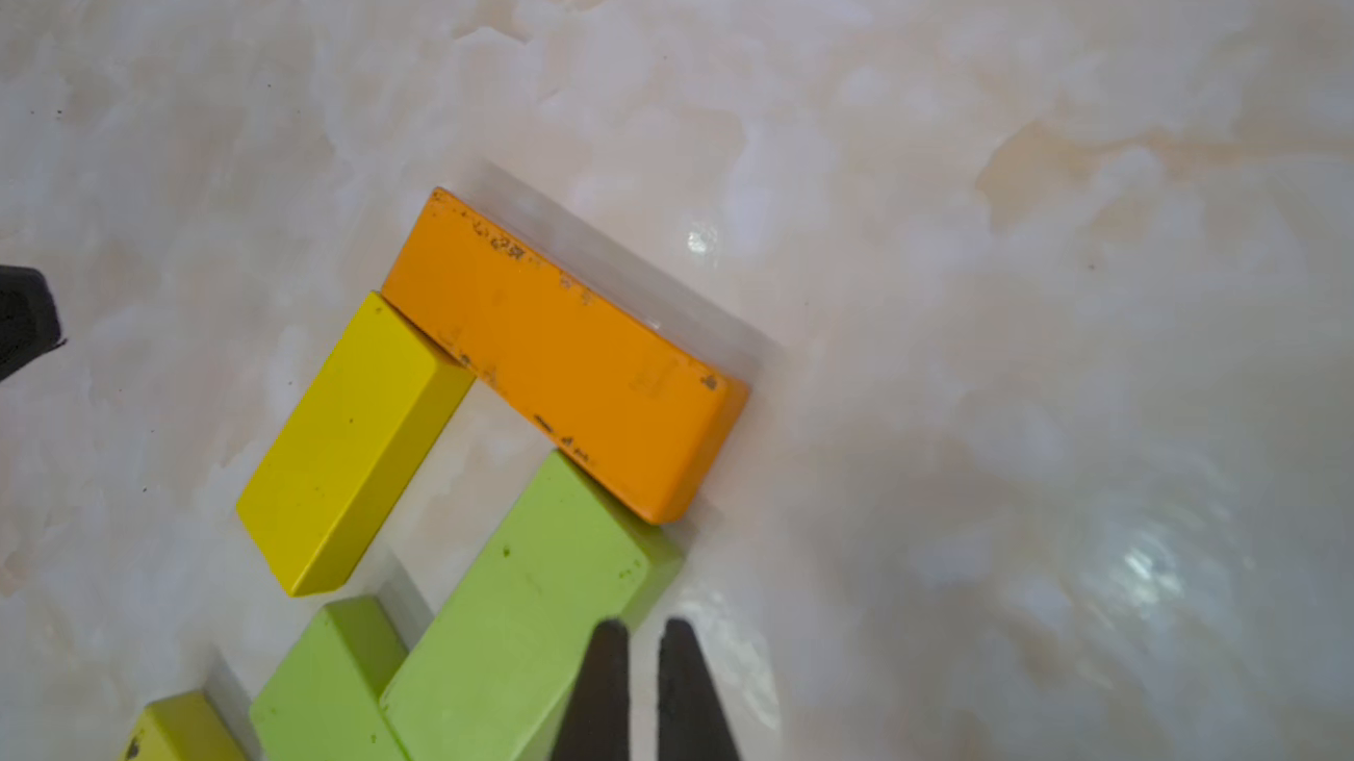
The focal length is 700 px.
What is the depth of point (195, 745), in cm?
16.5
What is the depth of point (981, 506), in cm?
11.9
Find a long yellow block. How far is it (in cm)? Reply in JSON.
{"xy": [387, 390], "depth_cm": 15.9}
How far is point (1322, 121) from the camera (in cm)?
11.3
